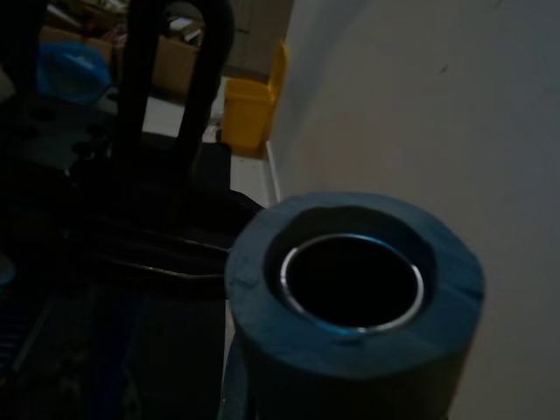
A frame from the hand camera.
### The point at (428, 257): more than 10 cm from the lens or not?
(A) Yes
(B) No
(B)

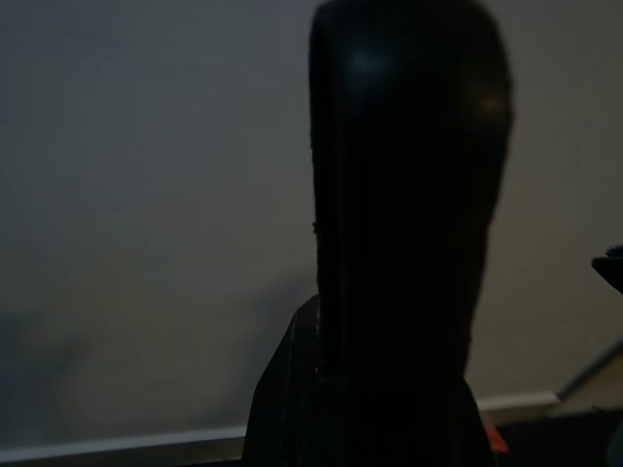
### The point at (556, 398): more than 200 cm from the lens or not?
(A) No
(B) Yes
(A)

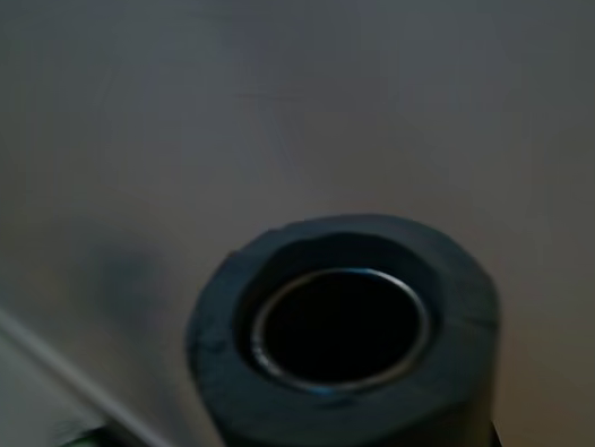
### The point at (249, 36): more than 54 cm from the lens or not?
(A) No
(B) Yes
(A)

